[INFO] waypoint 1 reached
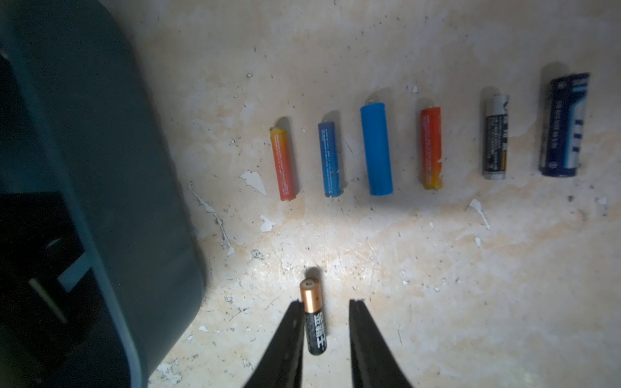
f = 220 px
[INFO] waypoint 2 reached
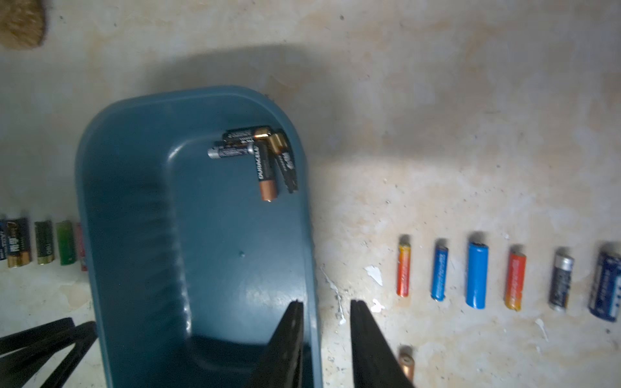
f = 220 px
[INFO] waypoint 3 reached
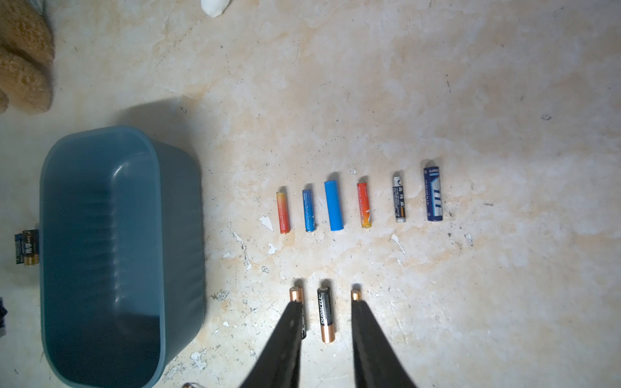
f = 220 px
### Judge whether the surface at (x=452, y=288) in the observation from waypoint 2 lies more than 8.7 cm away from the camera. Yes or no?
yes

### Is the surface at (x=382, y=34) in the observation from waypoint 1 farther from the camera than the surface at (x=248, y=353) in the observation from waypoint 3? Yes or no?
no

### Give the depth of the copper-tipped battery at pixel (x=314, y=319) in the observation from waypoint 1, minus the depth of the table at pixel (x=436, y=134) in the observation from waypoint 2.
-3.7 cm

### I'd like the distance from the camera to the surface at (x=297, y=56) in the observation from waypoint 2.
about 19.1 cm

